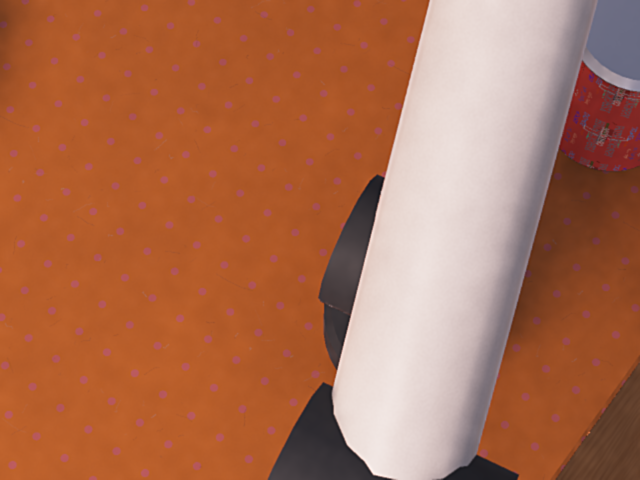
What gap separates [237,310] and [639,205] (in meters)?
0.231

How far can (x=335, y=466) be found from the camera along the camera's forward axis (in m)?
0.542

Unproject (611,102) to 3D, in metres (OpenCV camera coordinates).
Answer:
(0.149, -0.070, 0.846)

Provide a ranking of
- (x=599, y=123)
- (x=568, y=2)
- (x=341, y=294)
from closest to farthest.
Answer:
(x=568, y=2) → (x=341, y=294) → (x=599, y=123)

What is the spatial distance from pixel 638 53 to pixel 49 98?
33.3 centimetres

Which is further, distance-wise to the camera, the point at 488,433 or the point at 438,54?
the point at 488,433

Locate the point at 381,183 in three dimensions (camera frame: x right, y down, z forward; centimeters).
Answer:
(3.0, -2.7, 79.4)

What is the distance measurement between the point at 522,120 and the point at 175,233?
0.417 metres

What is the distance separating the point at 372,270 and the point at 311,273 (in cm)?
36.1

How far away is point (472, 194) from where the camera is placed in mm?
525

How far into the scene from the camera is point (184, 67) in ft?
3.112

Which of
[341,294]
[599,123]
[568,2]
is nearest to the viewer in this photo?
[568,2]

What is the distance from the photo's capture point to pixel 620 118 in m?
0.859

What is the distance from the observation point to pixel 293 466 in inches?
21.34

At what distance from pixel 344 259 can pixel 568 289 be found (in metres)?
0.178

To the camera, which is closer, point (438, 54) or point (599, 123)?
point (438, 54)

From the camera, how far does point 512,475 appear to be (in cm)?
55.8

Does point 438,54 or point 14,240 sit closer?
point 438,54

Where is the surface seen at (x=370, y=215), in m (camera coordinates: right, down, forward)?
(0.024, -0.012, 0.778)

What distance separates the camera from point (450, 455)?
544 mm

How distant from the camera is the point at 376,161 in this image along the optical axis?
0.929 m

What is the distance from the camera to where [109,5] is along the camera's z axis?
3.157 feet

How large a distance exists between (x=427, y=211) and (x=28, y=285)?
0.421 m
